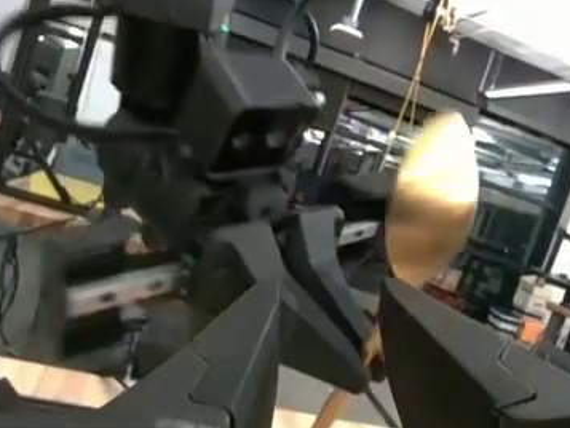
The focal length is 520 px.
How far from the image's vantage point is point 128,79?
0.259m

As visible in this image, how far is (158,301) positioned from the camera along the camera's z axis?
0.209 m

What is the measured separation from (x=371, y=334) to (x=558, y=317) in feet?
13.698

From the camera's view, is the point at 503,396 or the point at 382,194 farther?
the point at 382,194

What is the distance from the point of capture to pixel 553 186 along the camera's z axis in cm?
521.4

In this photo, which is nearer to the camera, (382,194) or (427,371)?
(427,371)

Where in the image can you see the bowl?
(431,197)

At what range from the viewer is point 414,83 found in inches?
187.40

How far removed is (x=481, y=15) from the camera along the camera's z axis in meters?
4.416

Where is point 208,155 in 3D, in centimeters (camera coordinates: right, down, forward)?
(-3.4, -2.6, 23.4)

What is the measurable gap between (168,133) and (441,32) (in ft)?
16.581

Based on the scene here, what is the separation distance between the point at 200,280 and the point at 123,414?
0.155 m

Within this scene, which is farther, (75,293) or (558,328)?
(558,328)

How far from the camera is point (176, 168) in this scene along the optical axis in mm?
251

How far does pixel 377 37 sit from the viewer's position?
4.658 metres

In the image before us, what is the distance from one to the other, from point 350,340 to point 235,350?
5.50 inches

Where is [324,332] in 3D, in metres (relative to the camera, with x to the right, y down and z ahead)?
(0.015, 0.046, 0.199)

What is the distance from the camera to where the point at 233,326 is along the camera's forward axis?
0.080 meters
